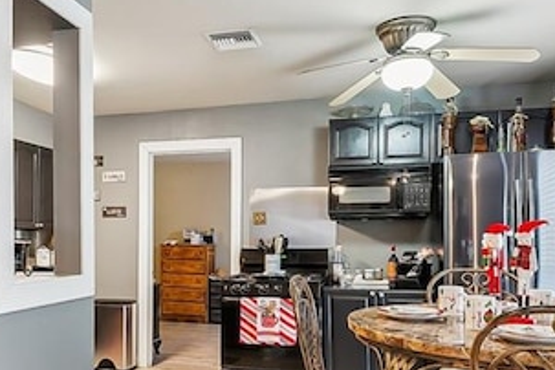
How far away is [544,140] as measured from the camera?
4352 millimetres

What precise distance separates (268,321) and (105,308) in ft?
5.33

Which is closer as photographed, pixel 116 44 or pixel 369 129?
pixel 116 44

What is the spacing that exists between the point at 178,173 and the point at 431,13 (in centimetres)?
642

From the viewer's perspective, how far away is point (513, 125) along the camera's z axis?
427 centimetres

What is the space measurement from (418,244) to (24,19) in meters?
3.65

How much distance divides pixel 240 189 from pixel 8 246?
11.3 feet

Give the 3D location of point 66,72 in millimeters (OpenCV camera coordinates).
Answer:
(-854, -448, 2177)

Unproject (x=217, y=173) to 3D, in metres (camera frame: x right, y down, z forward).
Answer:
(-1.03, -0.17, 9.05)

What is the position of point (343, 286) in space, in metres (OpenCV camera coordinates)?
(0.49, 0.80, 4.24)

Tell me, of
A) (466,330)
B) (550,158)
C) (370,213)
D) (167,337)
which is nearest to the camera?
(466,330)

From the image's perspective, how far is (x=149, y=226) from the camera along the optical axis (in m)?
5.21

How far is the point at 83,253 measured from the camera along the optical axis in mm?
2117

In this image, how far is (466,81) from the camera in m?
4.61

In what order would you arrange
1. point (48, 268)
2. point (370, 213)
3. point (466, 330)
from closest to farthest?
point (466, 330) < point (48, 268) < point (370, 213)

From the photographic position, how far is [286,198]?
5.00m

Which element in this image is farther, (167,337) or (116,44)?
(167,337)

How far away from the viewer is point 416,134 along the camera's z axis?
179 inches

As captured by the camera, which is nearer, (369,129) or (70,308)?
(70,308)

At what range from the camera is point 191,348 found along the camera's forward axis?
5.97m

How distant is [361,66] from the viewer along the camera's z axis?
13.7ft

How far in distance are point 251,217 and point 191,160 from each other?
400 centimetres

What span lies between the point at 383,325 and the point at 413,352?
0.93 ft
